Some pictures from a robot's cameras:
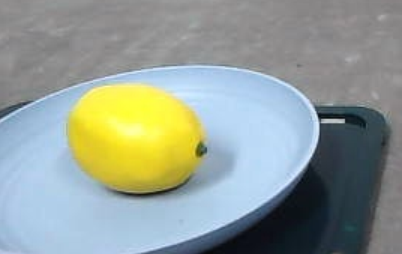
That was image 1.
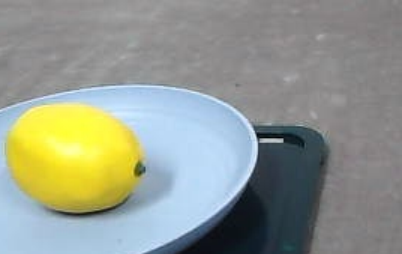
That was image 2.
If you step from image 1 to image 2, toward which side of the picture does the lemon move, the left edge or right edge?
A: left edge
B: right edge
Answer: A
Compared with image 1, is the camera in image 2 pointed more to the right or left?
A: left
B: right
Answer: B
